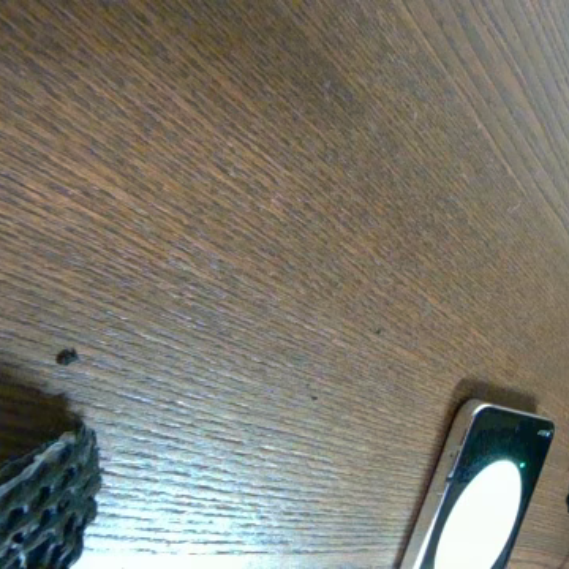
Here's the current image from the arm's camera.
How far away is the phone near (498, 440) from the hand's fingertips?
My estimate: 11.8 cm.
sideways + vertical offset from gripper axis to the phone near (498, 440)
Move 5.9 cm to the right and 6.6 cm down.
